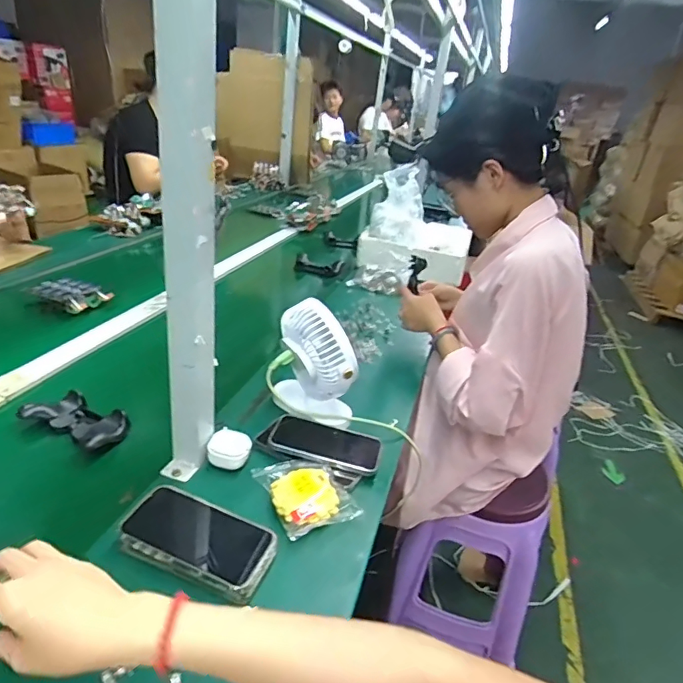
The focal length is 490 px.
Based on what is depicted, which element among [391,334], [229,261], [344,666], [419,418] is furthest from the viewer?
[229,261]

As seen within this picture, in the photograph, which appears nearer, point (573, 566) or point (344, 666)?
point (344, 666)

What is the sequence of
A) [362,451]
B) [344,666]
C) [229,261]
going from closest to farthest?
1. [344,666]
2. [362,451]
3. [229,261]

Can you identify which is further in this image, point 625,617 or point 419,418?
point 625,617

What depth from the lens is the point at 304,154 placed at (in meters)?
2.78

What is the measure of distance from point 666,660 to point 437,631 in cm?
79.9

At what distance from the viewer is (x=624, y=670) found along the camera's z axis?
4.627 feet

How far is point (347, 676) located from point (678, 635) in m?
1.59

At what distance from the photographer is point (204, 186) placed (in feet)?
1.68

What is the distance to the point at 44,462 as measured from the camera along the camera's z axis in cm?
70.8

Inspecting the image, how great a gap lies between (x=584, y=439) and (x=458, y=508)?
1.39 m

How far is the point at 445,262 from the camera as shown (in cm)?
141.1

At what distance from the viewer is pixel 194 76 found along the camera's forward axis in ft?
1.51

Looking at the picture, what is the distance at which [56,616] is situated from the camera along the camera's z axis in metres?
0.36

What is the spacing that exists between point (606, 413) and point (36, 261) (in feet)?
7.88

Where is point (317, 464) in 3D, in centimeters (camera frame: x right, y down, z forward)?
(-3.2, 16.9, 66.6)

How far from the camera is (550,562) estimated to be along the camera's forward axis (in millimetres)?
1526

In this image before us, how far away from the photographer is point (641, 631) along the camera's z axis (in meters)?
1.46

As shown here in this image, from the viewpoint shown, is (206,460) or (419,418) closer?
(206,460)

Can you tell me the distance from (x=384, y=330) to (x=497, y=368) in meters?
0.37

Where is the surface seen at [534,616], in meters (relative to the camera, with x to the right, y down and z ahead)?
(0.553, 0.790, 1.394)

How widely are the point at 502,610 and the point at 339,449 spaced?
2.277 feet

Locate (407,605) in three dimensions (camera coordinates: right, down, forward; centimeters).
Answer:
(15.8, 63.6, 116.9)
